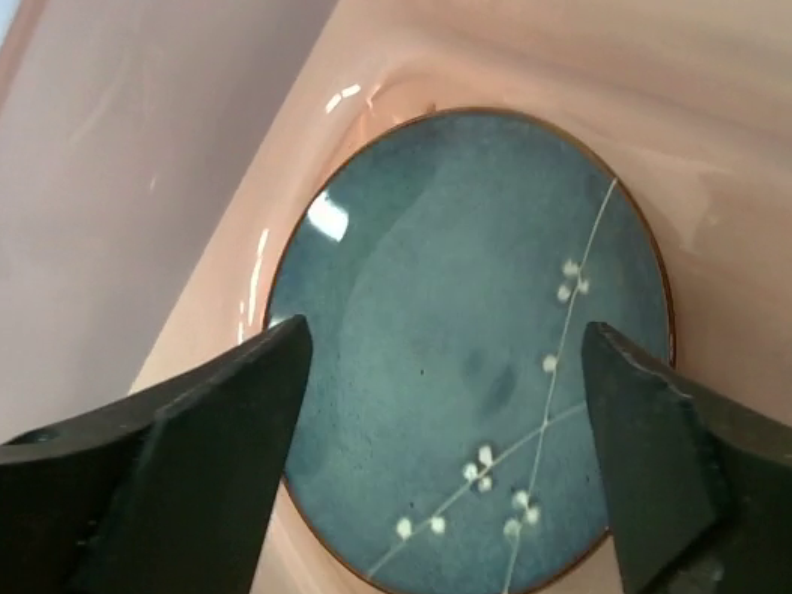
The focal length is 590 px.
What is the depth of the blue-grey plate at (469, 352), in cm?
23.1
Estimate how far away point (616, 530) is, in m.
0.120
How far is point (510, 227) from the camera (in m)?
0.233
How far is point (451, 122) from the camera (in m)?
0.254
